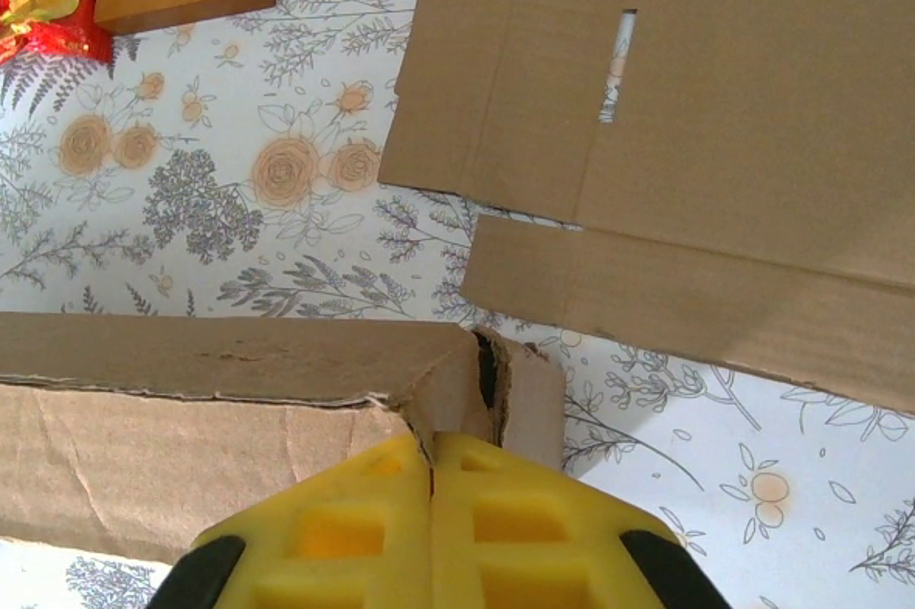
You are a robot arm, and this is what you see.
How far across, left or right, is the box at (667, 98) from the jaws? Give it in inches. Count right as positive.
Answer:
4.4
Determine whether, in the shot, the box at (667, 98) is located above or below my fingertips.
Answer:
Above.
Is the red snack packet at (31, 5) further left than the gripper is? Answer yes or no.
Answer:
Yes.
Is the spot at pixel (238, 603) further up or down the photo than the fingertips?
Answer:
Down.
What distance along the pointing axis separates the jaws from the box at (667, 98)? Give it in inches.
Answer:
8.1
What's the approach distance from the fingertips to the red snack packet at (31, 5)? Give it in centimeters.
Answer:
34.7
